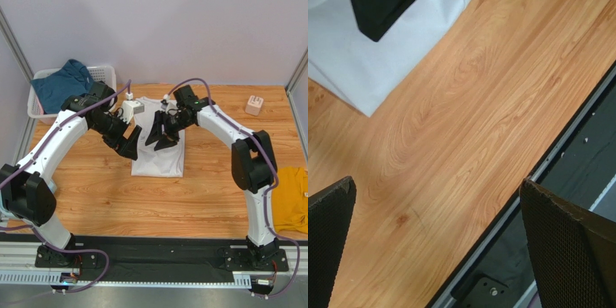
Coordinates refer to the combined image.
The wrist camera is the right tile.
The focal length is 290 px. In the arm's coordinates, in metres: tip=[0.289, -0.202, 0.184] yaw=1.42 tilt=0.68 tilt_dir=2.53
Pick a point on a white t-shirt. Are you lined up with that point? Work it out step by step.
White t-shirt: at (341, 52)
Going straight down, the gripper lands at: (381, 124)
Error right in the image ≈ -0.036 m
Error up in the image ≈ 0.071 m
Image right, in the arm's axes = (cos(yaw), sin(yaw)) = (cos(1.42), sin(1.42)) = (0.150, 0.989)
Image up, in the arm's axes = (-sin(yaw), cos(yaw)) = (-0.989, 0.150)
Move = error right × image right + error up × image up = -0.036 × (0.150, 0.989) + 0.071 × (-0.989, 0.150) = (-0.076, -0.025) m
New position = tip + move = (0.289, -0.202) + (-0.076, -0.025) = (0.213, -0.227) m
Distance to move = √((-0.076)² + (-0.025)²) = 0.080 m
Lined up (within 0.02 m)? 0.080 ≥ 0.02, so no
